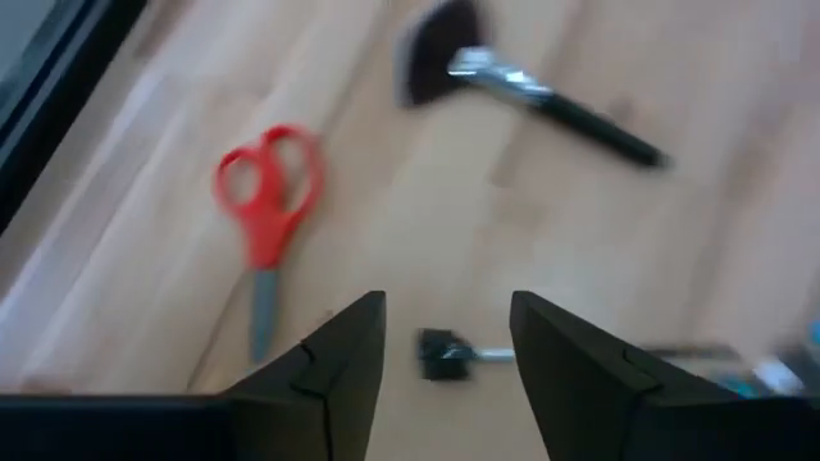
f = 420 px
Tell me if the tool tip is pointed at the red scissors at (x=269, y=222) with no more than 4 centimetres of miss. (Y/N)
N.
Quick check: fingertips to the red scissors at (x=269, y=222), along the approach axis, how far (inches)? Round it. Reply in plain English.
The fingertips would come level with the red scissors at (x=269, y=222) after a forward move of 4 inches.
